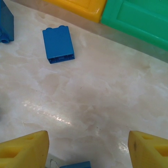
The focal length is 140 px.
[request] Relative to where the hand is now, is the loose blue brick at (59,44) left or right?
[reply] Left.
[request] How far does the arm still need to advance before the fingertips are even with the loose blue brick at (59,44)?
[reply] 9.7 cm.
